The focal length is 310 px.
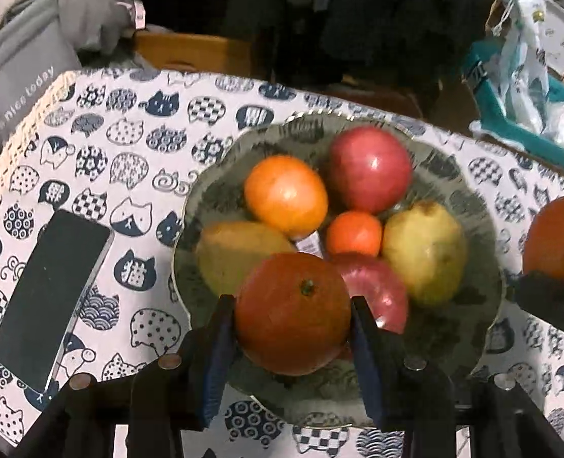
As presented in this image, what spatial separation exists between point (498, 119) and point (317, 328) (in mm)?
493

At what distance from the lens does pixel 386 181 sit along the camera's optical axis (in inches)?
8.49

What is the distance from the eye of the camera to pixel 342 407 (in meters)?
0.200

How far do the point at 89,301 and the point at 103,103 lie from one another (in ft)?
0.737

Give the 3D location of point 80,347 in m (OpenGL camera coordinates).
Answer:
(-0.163, -0.096, -0.201)

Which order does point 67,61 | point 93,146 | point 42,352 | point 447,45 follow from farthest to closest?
1. point 447,45
2. point 67,61
3. point 93,146
4. point 42,352

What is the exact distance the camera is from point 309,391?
8.11 inches

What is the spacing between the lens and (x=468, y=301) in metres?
0.213

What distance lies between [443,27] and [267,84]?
0.388 meters

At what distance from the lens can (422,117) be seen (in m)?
0.624

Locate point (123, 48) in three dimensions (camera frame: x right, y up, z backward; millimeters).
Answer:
(-405, 452, -617)

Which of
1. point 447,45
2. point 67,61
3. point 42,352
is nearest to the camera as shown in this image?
point 42,352

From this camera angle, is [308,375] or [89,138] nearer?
[308,375]

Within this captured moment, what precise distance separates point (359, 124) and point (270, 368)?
9.17 inches

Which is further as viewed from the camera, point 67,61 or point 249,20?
point 249,20

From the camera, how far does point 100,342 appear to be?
206 mm

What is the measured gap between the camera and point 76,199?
257 millimetres

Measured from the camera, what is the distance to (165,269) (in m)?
0.243

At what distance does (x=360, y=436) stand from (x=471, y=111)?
52.8 cm

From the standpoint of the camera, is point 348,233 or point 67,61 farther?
point 67,61

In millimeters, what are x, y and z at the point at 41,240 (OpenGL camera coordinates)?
(-224, -12, -227)

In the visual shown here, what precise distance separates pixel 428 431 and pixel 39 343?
0.271 m

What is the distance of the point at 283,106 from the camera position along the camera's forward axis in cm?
30.2
